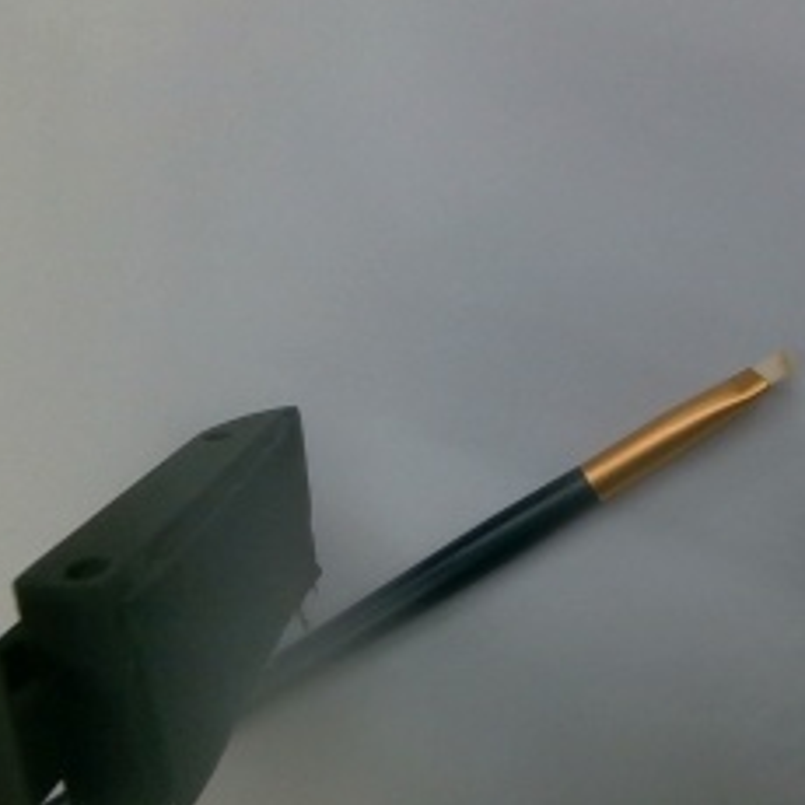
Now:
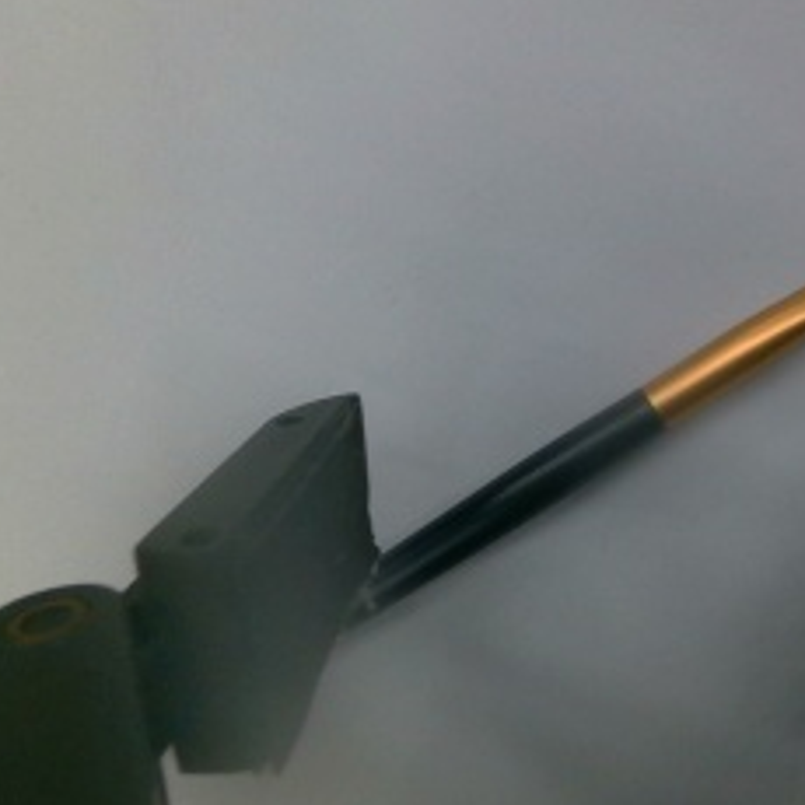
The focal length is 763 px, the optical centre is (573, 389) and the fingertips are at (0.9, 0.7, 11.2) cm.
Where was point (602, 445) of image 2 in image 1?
[542, 516]
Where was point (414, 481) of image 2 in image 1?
[361, 556]
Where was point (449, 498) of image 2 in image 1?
[394, 569]
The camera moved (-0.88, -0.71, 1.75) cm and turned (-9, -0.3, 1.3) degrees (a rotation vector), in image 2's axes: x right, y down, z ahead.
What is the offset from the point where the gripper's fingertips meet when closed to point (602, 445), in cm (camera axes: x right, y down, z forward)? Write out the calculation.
Same point in image 1: (542, 516)
Lens distortion: small
With the camera's turn undone = (542, 516) rotated by (9, 0.3, -1.3) degrees = (548, 396)
Shift in x = 548 − 602 = -54 px
Pixels from centre = 548 − 573 = -25 px
Depth = (focal length × move right − pixels from centre × move ahead) ÷ shift = (763 × (-0.88) − (-25) × 1.75) ÷ (-54) = (-671.44 − (-43.75)) ÷ (-54) = -627.69 ÷ (-54) = 11.6 cm
Right of the camera = (x − centre x) × depth ÷ focal length = (602 − 573) × 11.6 ÷ 763 = 0.4 cm
Down from the camera = (y − centre y) × depth ÷ focal length = (445 − 389) × 11.6 ÷ 763 = 0.9 cm
Offset = (right, down, depth) − fingertips = (0.4, 0.9, 11.6) − (0.9, 0.7, 11.2) = (-0.5, 0.2, 0.4) cm
Between the fingers? yes
